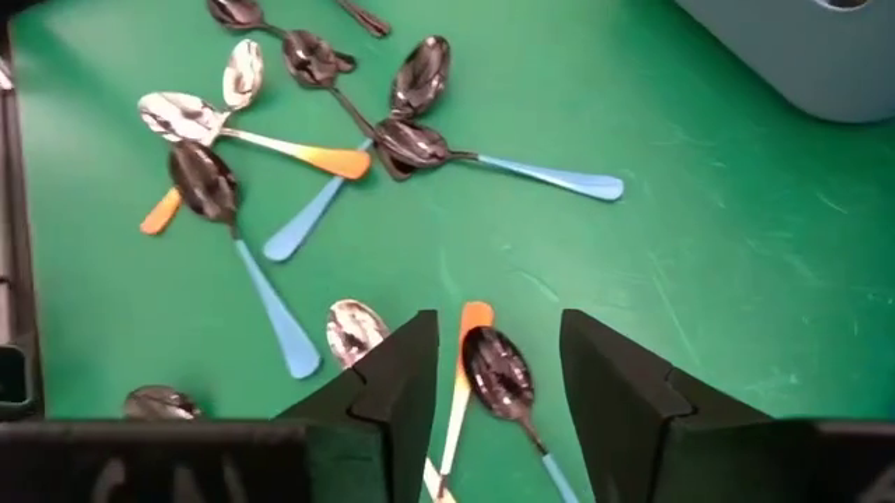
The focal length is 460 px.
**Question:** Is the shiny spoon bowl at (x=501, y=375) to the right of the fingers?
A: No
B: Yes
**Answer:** B

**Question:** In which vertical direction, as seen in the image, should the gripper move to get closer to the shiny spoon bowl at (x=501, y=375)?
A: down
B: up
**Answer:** A

